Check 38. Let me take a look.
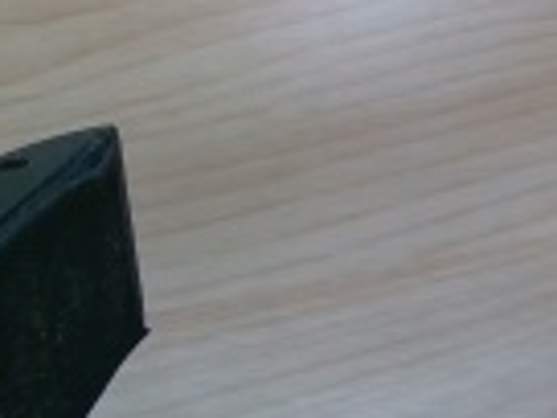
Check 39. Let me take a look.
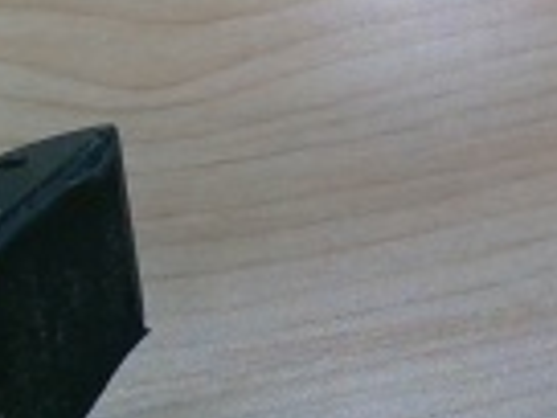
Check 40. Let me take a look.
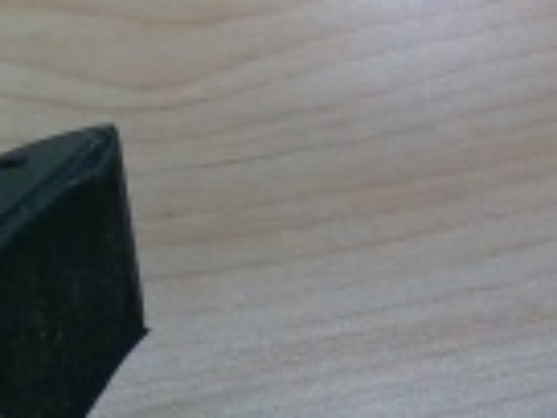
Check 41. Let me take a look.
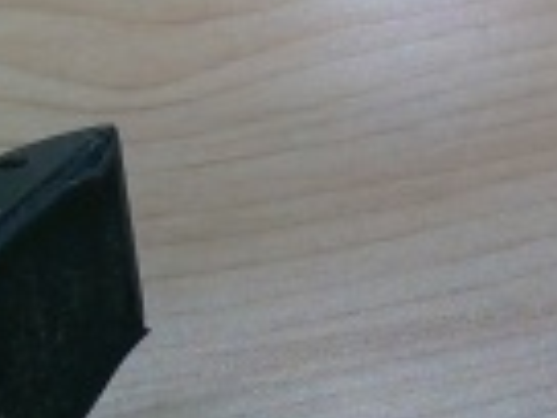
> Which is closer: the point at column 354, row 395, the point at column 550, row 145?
the point at column 354, row 395
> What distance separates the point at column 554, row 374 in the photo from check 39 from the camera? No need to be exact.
~12 cm
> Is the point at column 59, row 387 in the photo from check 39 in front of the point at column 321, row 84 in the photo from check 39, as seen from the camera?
yes
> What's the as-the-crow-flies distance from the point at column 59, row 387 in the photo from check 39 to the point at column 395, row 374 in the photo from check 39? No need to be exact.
~5 cm
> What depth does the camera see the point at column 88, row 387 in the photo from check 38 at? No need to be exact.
~9 cm
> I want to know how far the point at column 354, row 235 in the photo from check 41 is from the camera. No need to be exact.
~13 cm
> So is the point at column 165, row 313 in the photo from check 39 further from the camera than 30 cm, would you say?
no
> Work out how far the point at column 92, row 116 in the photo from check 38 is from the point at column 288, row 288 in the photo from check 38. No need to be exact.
~5 cm
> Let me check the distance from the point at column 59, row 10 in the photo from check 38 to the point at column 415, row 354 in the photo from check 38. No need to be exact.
~9 cm
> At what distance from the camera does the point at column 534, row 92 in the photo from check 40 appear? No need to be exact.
~15 cm
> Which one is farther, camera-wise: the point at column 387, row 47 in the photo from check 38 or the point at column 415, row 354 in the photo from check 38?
the point at column 387, row 47 in the photo from check 38
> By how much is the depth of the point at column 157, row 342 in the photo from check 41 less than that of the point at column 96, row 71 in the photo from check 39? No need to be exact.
3 cm
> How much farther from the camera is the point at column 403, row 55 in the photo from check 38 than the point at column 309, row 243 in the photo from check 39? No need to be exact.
3 cm
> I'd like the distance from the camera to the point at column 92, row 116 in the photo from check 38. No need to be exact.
~16 cm
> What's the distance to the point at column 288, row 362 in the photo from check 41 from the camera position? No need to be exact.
~12 cm
